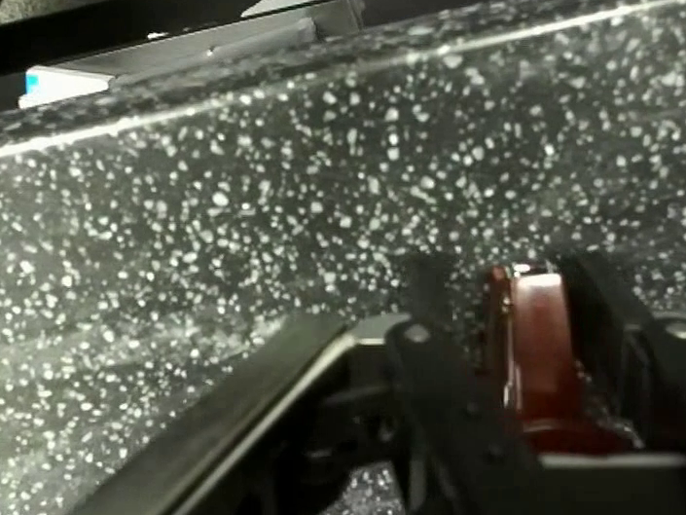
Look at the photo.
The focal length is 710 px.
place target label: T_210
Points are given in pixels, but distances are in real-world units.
distance point <405, 250> and point <485, 176> Answer: approx 25 millimetres
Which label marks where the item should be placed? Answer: The item should go to T_210.
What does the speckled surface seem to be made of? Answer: It looks like polished stone, such as granite, or a stone-like laminate.
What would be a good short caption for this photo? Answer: Robot gripper holding a shiny red object
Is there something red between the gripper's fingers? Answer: Yes, there is.
The speckled countertop @ <205, 239> is how far from point <587, 153>? Answer: 87 millimetres
How far is point <405, 250> from me, looking through this camera? Answer: About 163 millimetres.
Which of point <129, 365> or point <587, 153> is the shorter distance from the camera? Answer: Pretty sure it's point <587, 153>.
